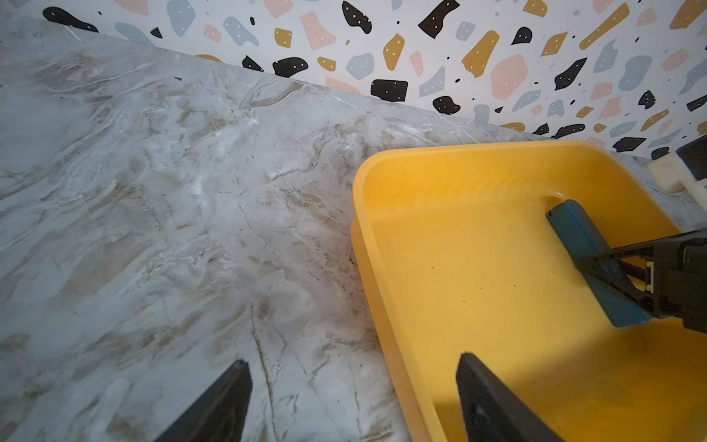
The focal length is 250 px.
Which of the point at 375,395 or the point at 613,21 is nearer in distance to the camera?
the point at 375,395

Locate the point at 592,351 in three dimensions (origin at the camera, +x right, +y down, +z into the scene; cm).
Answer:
(23.8, 11.1, 24.2)

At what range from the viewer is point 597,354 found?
241mm

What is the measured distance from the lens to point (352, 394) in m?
0.182

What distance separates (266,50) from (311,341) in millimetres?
327

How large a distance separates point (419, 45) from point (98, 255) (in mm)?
389

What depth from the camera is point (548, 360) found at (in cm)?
22.6

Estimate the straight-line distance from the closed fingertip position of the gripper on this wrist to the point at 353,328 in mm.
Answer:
111

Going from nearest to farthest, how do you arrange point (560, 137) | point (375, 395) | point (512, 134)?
1. point (375, 395)
2. point (512, 134)
3. point (560, 137)

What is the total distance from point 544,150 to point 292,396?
0.329 meters

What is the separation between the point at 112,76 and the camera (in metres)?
0.262

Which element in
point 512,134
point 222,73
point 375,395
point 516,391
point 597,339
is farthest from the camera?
point 512,134

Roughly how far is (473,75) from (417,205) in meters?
0.228

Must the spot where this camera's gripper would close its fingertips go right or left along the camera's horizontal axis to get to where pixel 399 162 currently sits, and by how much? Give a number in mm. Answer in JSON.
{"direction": "right", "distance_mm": 42}

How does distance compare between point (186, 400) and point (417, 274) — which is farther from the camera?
point (417, 274)

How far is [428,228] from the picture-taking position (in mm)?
259

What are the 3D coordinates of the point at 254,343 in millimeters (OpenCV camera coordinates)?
(-70, 78, 182)

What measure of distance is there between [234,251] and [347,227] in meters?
0.104

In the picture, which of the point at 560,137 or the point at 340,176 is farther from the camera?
the point at 560,137

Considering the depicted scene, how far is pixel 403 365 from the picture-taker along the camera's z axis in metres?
0.133

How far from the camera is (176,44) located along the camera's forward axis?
30.4 cm

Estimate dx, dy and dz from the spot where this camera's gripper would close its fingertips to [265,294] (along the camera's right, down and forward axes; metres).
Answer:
(-0.067, -0.002, 0.104)

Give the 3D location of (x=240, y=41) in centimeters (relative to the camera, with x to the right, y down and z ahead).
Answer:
(-13.3, -21.6, 30.4)

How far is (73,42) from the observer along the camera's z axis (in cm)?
27.0

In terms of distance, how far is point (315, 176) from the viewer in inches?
10.42

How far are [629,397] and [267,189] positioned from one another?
1.220ft

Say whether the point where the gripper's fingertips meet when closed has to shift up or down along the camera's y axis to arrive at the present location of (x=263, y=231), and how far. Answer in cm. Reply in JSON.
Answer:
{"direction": "up", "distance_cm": 4.9}
